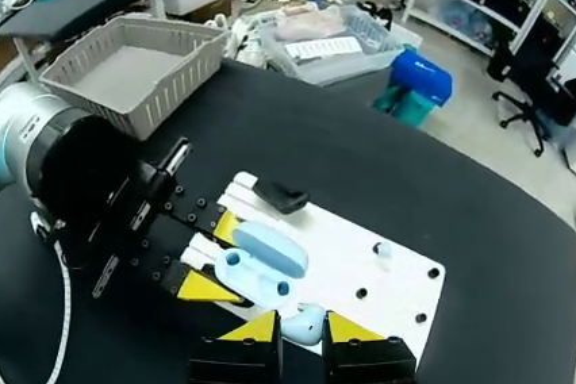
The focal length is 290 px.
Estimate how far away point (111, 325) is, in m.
0.257
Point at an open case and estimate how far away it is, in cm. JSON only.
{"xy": [268, 249], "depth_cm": 15.3}
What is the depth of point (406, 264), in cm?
33.0
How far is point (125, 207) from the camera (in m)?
0.172
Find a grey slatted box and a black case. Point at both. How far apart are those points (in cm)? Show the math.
Grey slatted box: pixel (133, 69), depth ≈ 46.9 cm
Black case: pixel (281, 198), depth ≈ 32.7 cm
Difference across the image ≈ 43.0 cm
Depth difference = 46.9 − 32.7 = 14.2 cm
Total distance = √(difference across the image² + depth difference²) = √(43.0² + 14.2²) = 45.3 cm
